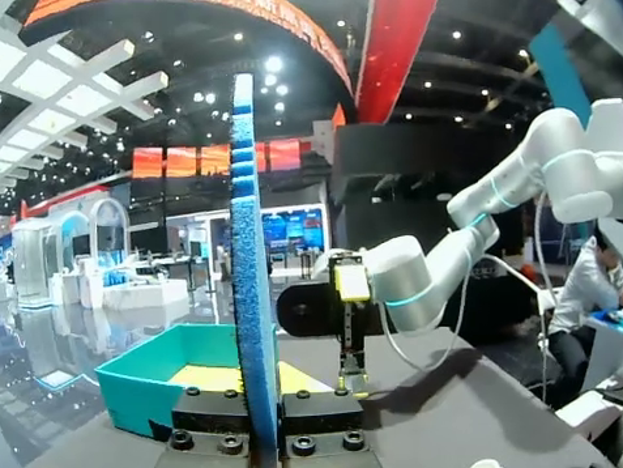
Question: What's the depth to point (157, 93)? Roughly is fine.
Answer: 454 cm

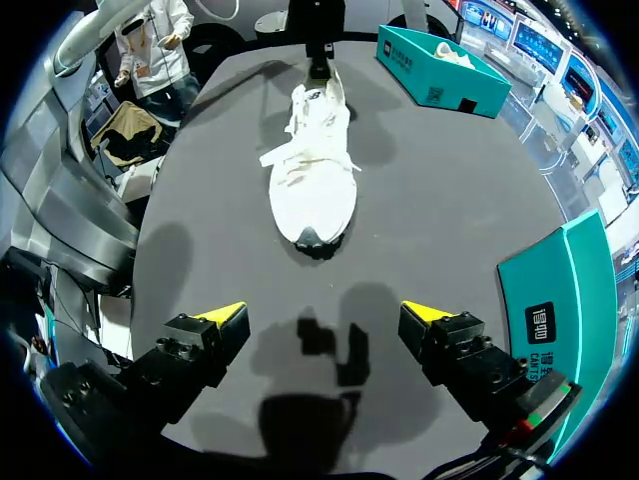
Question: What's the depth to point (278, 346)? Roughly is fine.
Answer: 22 cm

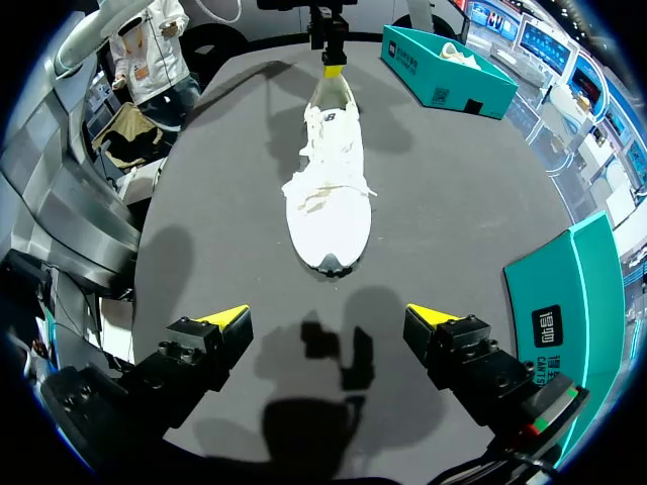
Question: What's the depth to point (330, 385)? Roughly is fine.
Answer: 20 cm

